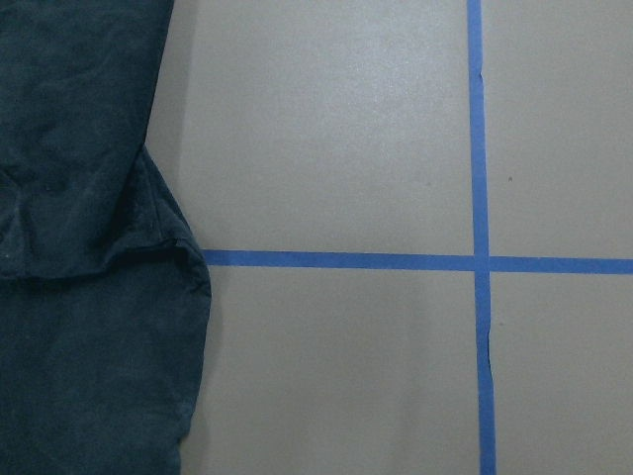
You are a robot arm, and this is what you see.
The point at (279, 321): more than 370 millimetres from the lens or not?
No.
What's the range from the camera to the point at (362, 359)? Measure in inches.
11.1 inches.
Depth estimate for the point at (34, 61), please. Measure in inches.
12.0 inches.
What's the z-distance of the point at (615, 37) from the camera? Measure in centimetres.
32.2 centimetres.
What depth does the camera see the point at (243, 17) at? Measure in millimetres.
318 millimetres.
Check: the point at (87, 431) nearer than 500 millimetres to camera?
Yes.
